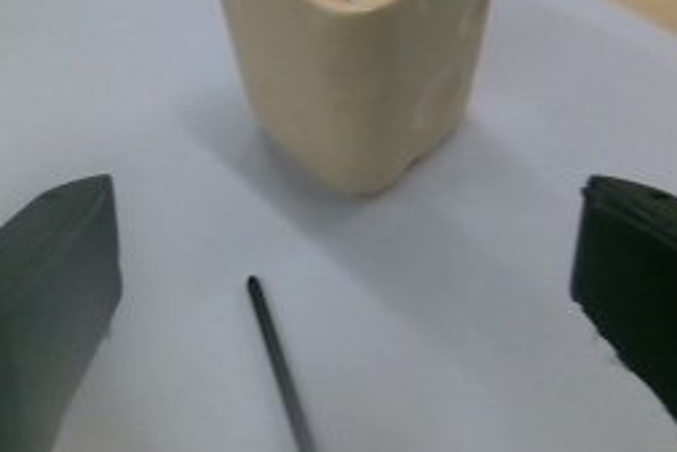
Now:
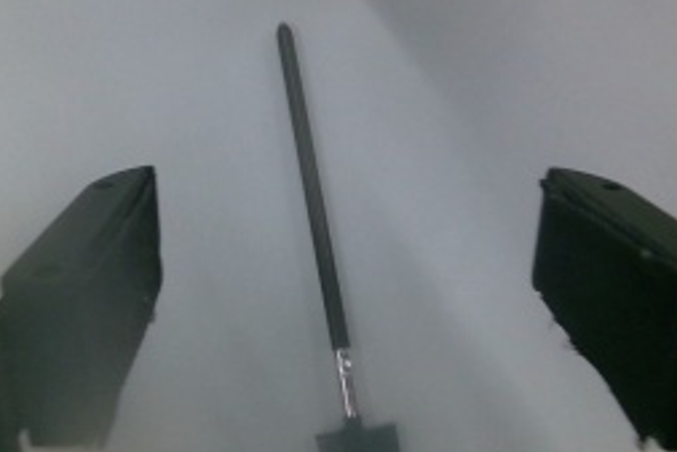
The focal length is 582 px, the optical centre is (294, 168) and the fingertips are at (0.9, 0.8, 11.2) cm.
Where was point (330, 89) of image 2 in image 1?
[299, 327]
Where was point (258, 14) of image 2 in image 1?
[229, 273]
